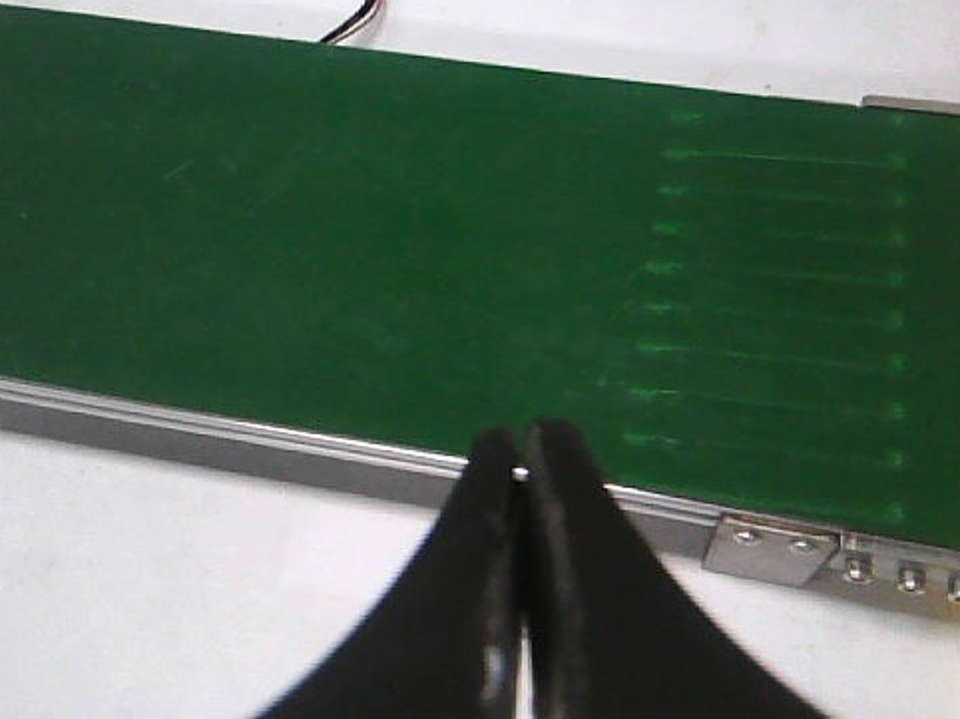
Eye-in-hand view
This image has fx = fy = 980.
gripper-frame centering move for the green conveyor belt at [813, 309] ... Right: 8.7 centimeters, then down: 5.9 centimeters.
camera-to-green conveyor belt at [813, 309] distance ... 30.8 centimeters.
